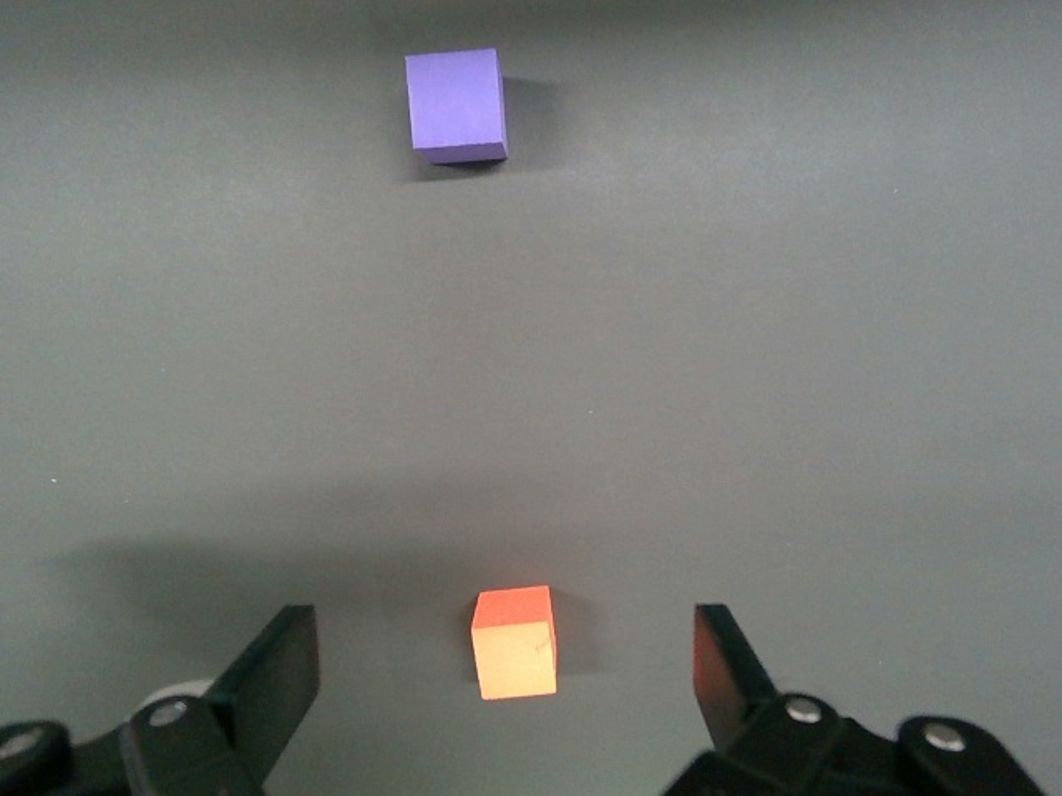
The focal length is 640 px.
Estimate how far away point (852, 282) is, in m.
0.502
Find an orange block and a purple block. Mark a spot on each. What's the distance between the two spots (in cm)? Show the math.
Orange block: pixel (515, 637), depth: about 50.1 cm
Purple block: pixel (455, 87), depth: about 43.0 cm
Offset across the image: about 39.8 cm
Depth offset = 50.1 - 43.0 = 7.1 cm
Straight-line distance = sqrt(offset across the image^2 + depth offset^2) = sqrt(39.8^2 + 7.1^2) = 40.4 cm
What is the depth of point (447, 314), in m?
0.514
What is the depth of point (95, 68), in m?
0.487
